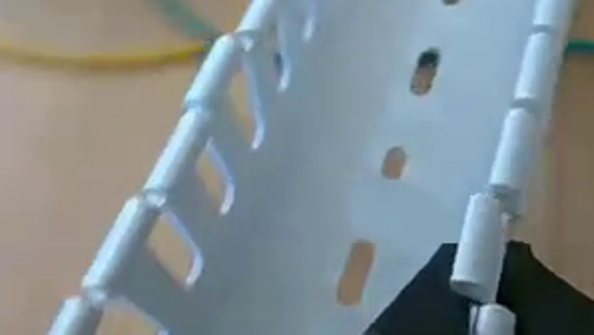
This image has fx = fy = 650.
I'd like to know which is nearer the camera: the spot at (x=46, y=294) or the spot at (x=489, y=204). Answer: spot at (x=489, y=204)
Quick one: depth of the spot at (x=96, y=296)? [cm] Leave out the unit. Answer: 11.3
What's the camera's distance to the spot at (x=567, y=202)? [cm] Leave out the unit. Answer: 14.5
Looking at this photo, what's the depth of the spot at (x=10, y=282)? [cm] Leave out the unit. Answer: 16.3
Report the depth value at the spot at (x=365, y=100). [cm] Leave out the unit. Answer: 15.6
